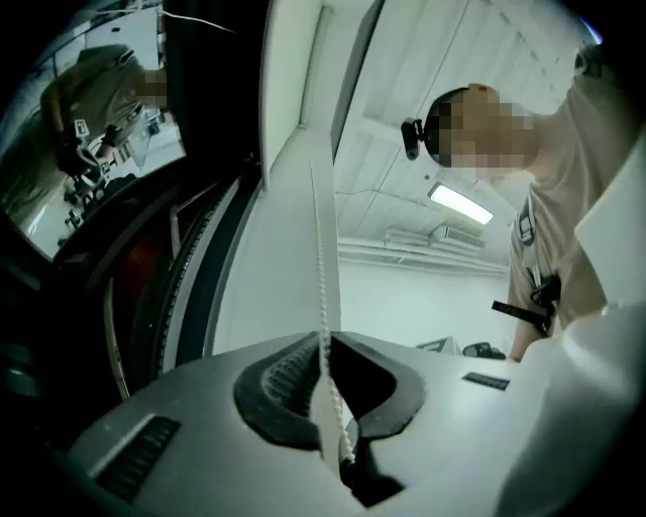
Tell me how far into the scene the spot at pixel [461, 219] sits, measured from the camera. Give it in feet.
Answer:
About 6.0 feet
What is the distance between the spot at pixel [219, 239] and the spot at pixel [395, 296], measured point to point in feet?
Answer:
About 7.6 feet
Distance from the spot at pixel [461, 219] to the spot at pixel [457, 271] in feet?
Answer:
About 4.3 feet
